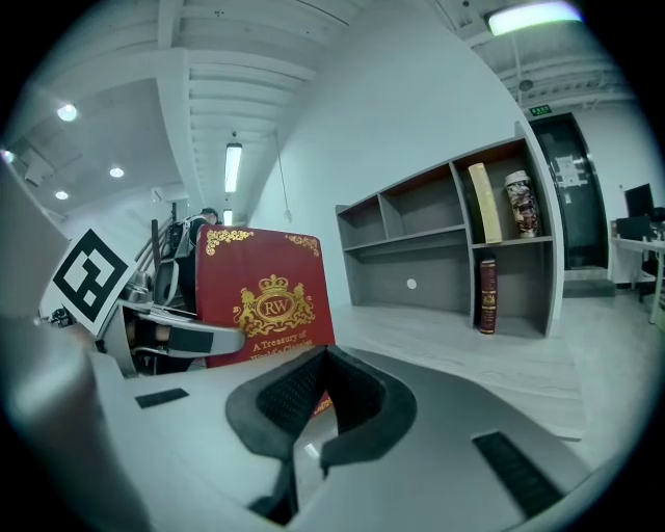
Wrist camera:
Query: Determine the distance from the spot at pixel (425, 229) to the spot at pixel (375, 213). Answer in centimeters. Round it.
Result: Estimated: 28 cm.
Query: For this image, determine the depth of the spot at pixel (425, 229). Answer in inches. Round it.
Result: Approximately 24 in.
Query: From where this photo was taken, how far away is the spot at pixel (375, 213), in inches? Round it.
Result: It's about 31 in away.
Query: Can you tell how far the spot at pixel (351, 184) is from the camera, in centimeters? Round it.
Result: The depth is 90 cm.
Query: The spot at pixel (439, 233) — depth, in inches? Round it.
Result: Depth: 18 in.
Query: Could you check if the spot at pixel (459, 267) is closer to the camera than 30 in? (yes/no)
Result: Yes
